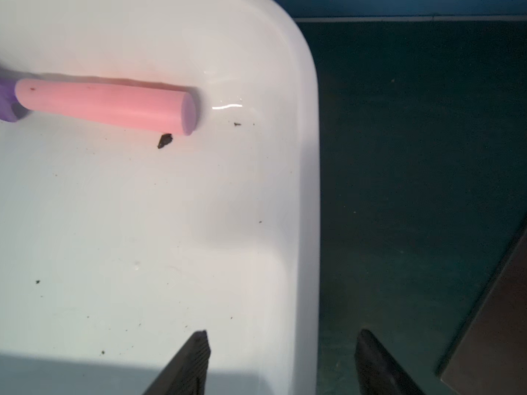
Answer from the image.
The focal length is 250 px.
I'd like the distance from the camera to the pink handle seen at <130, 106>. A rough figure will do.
Somewhere near 15 cm.

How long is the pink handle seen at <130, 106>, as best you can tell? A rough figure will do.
11 cm or so.

